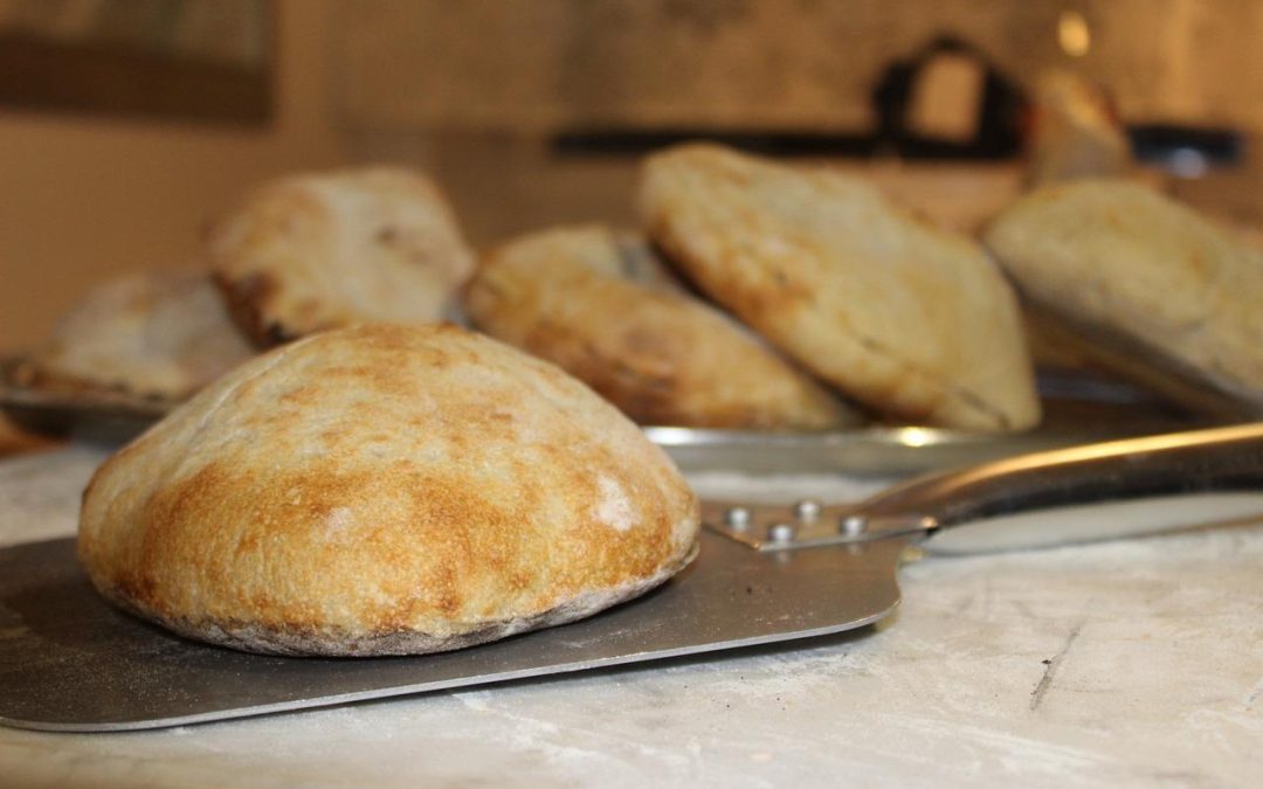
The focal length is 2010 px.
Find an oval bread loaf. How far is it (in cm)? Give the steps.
Pixel: (387, 503)
Endpoints: (83, 518), (684, 488)
Span in pixels = √((684 − 83)² + (518 − 488)²) = 602 px
Actual span ≈ 17.0 cm
Depth = focal length × actual span / span in pixels = 2010 × 17.0 / 602 = 56.8 cm
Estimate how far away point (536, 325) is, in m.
0.81
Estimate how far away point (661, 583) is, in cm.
59.6
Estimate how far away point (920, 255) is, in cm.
83.1
